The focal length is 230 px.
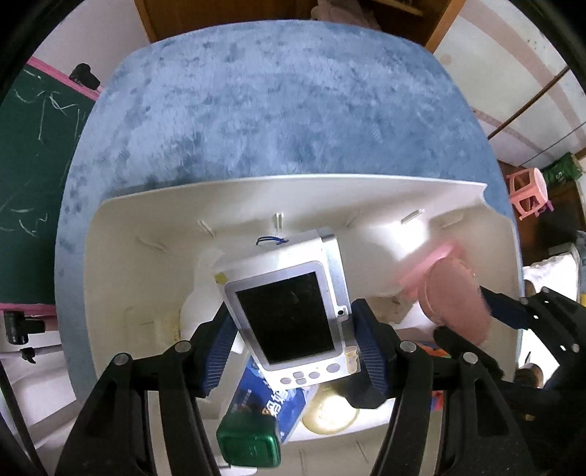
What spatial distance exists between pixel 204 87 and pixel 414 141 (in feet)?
0.872

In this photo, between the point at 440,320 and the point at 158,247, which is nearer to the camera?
the point at 440,320

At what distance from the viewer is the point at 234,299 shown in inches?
3.62

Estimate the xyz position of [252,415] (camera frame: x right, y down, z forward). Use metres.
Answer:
(-0.028, 0.114, 0.117)

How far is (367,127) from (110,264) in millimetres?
272

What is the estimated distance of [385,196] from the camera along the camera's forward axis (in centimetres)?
13.6

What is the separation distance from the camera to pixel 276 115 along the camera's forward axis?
21.3 centimetres

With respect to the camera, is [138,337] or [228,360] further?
[228,360]

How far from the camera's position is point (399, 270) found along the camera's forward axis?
0.627 feet

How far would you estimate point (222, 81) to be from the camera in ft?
0.719

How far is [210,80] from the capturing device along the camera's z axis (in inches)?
8.63

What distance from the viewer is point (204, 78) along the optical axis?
0.220 meters

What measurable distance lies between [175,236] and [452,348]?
8.65 inches

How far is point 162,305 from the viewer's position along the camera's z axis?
6.74 inches

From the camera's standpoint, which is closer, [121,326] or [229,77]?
[121,326]

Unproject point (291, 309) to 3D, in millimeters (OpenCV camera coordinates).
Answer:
(-1, 27, 92)

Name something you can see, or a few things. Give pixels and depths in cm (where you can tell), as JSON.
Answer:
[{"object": "blue fuzzy table", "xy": [274, 103], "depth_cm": 21.6}, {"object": "white bin", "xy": [120, 256], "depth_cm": 12.7}, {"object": "blue packet", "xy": [270, 406], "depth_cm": 13.3}, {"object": "chalkboard", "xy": [32, 154]}, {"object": "bottle", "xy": [454, 297], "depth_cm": 11.5}, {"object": "pale round lid", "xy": [329, 414], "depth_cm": 14.8}]

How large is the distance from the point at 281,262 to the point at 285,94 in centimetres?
22.5
